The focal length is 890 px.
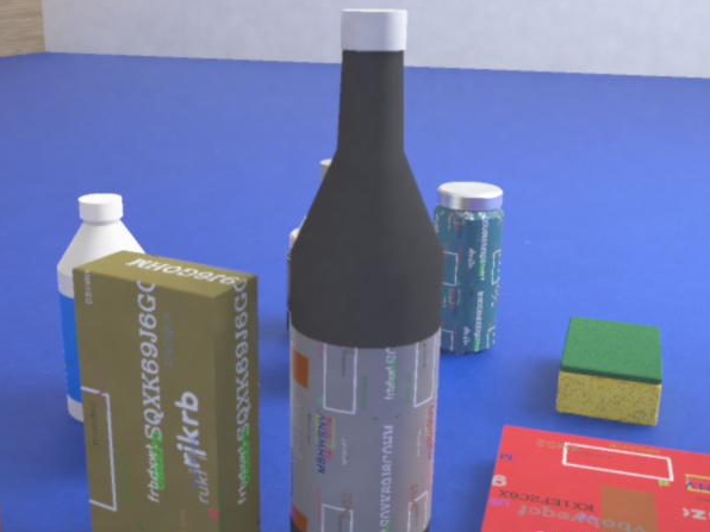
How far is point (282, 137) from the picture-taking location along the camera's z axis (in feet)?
6.20

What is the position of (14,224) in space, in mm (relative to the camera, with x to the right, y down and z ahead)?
(-457, -56, 1178)

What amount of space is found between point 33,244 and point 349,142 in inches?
30.90

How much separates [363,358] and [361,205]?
7.2cm

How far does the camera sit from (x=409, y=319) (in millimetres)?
418

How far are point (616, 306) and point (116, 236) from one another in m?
0.53

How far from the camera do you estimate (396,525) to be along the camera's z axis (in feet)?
1.48

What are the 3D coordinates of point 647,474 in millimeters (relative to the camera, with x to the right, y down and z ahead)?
(181, 129, 561)

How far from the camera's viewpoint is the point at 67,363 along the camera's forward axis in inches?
25.58

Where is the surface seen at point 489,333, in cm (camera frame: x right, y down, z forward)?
(11.8, 6.0, 79.1)

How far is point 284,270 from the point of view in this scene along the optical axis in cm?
101.3

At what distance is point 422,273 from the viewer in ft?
1.36

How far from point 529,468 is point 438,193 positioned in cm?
28.1

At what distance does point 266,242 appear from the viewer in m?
1.12

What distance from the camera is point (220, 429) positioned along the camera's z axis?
0.44 meters

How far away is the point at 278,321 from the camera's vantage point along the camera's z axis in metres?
0.86
